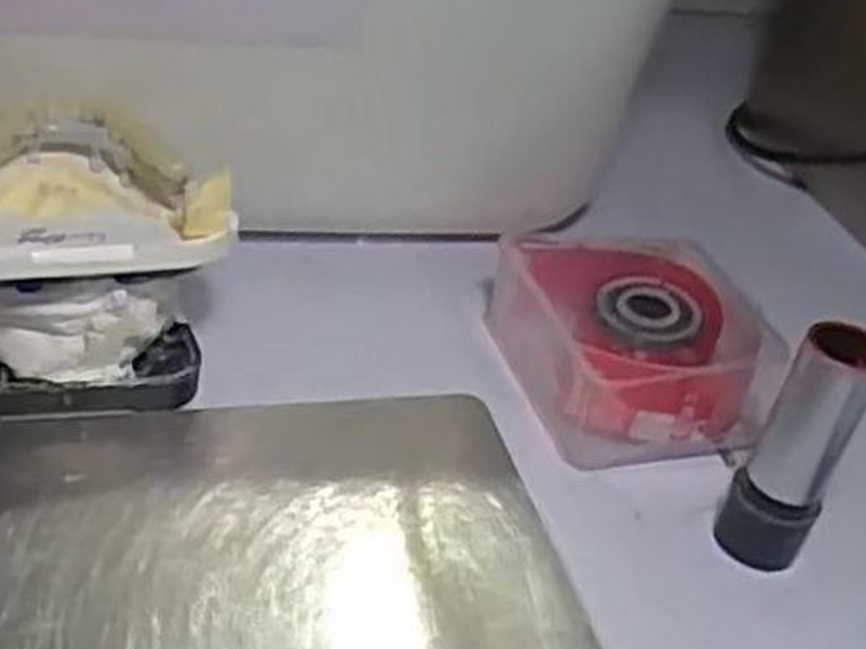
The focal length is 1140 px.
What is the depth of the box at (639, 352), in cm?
30.0
